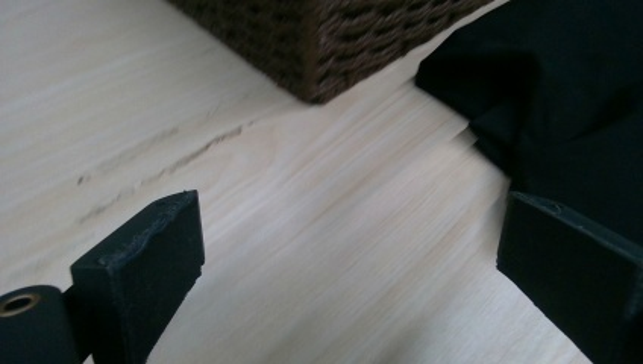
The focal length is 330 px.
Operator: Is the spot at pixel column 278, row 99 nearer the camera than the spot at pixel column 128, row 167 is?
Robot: no
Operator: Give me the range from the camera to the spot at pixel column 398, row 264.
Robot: 14.3 centimetres
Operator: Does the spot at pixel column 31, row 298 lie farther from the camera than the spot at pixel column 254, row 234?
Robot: no
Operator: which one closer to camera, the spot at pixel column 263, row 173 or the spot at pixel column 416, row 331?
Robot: the spot at pixel column 416, row 331
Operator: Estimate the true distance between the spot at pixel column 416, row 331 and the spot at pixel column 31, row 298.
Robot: 11.8 centimetres
